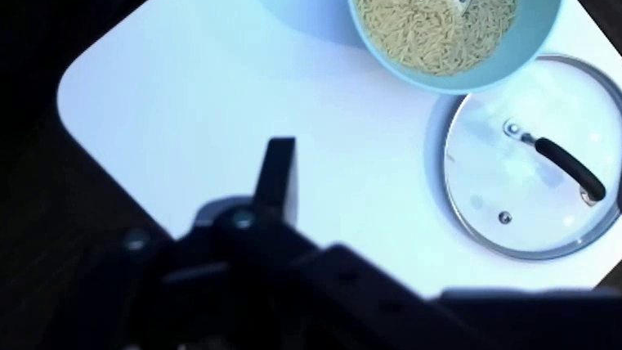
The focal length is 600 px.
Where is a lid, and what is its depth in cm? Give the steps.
Position in the image: (525, 208)
Opposite edges: (514, 257), (559, 55)
Apparent size = sqrt((559 - 514)**2 + (257 - 55)**2) = 207 px
True size ~ 16.3 cm
Depth = focal length * true size / apparent size = 600 * 16.3 / 207 = 47.2 cm
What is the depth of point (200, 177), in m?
0.444
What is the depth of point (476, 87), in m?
0.396
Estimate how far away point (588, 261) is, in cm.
49.2
